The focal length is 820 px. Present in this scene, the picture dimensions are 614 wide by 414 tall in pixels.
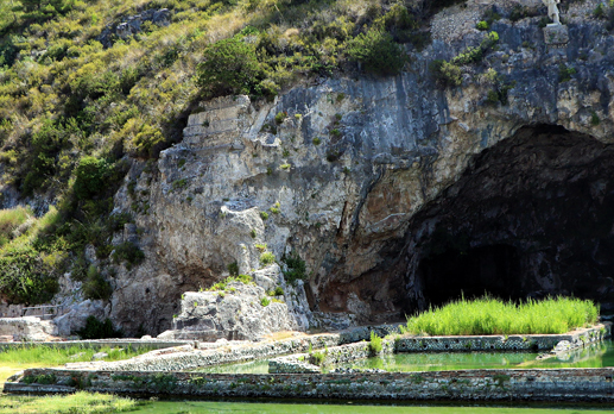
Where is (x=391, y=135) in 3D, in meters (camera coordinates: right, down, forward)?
(2.59, -2.21, 25.20)

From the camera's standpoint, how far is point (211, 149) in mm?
24731

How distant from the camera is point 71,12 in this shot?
42.0 m

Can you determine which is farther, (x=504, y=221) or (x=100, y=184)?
(x=504, y=221)

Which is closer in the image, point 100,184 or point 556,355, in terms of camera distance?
point 556,355

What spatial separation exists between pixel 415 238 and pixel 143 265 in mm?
10010

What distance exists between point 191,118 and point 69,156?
642 centimetres

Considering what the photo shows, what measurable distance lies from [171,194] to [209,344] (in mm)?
6879

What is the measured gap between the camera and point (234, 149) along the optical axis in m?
24.6

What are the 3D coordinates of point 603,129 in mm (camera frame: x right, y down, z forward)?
(9213, -2414, 25564)

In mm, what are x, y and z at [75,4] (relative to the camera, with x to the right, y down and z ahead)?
(-12087, -10562, 42521)

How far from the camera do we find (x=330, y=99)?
25301 mm

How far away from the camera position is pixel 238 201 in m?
23.9

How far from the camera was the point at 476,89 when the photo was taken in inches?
1000

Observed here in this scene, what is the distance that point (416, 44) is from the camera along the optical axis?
26.4 metres

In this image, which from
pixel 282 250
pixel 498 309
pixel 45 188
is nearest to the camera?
pixel 498 309

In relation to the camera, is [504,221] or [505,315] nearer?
[505,315]

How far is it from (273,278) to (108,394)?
29.1 ft

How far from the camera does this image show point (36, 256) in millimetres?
25694

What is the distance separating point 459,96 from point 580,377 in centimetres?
1505

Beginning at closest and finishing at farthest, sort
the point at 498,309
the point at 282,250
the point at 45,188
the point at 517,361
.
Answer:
the point at 517,361 < the point at 498,309 < the point at 282,250 < the point at 45,188

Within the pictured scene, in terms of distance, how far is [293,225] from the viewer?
24260 millimetres

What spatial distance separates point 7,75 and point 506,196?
22218 millimetres
